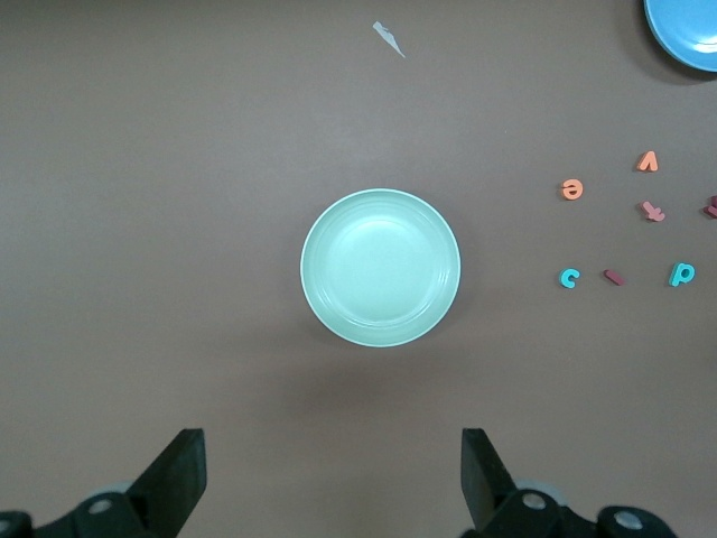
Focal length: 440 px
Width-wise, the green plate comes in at 7.7 inches.
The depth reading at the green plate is 21.9 inches.
